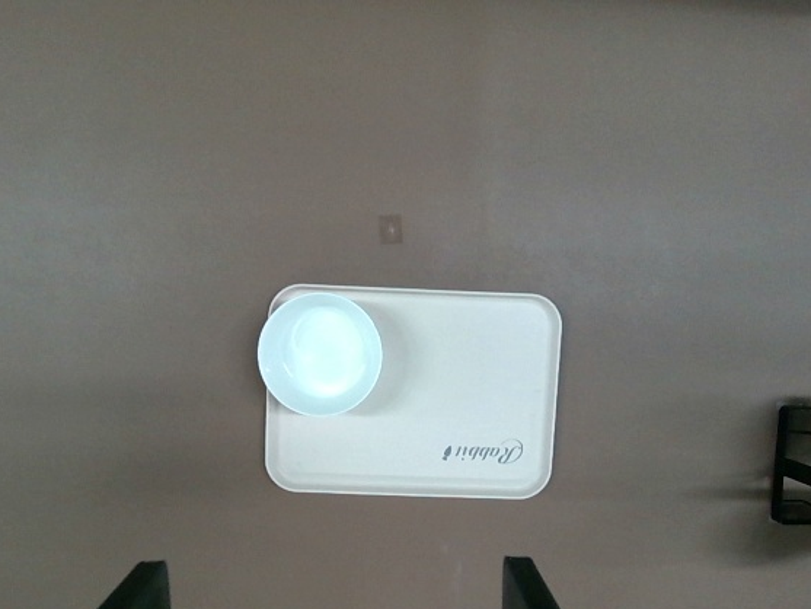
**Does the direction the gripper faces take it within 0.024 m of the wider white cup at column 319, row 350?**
No

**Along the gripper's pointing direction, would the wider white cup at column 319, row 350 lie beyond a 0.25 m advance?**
Yes

